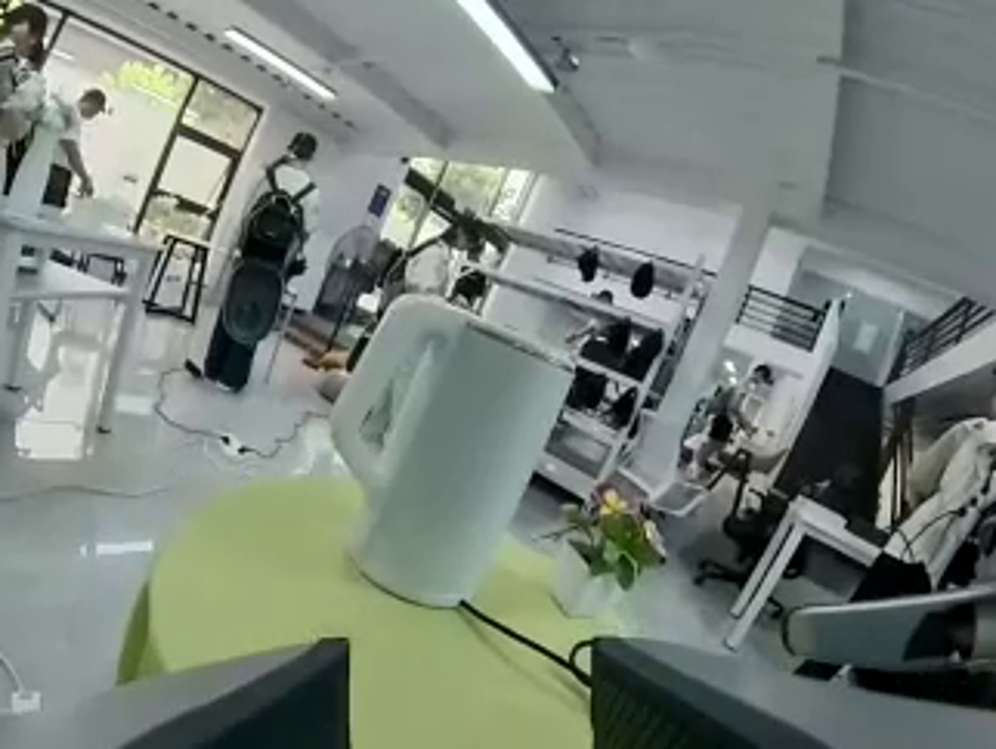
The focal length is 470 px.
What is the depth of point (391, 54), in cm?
325.5
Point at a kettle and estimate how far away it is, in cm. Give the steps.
Pixel: (446, 413)
Opposite edges: (371, 577), (485, 323)
Span in the image = √((485 - 371)² + (577 - 323)²) = 278 px
Actual span ≈ 24.2 cm
Depth = focal length · actual span / span in the image = 470 · 24.2 / 278 = 40.9 cm
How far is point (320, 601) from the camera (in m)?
0.348
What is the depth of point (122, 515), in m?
1.212
